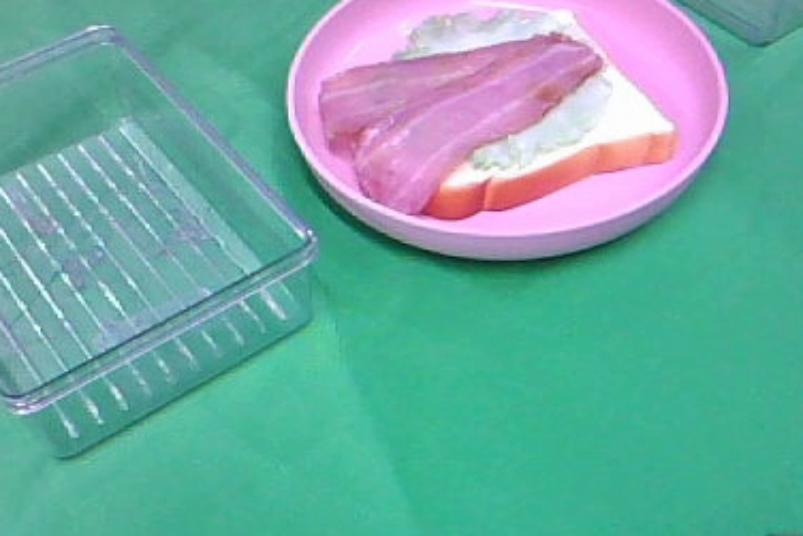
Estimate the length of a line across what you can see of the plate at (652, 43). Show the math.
True size: about 20.7 cm
Edges: (289, 106), (727, 106)
Apparent size = 727 - 289 = 438 px
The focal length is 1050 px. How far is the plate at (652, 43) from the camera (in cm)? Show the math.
Depth = focal length * true size / apparent size = 1050 * 20.7 / 438 = 49.6 cm
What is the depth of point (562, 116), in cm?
49.9
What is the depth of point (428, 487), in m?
0.409
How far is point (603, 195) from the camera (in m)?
0.497
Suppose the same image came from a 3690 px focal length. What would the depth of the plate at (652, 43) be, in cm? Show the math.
Depth = focal length * true size / apparent size = 3690 * 20.7 / 438 = 174.4 cm
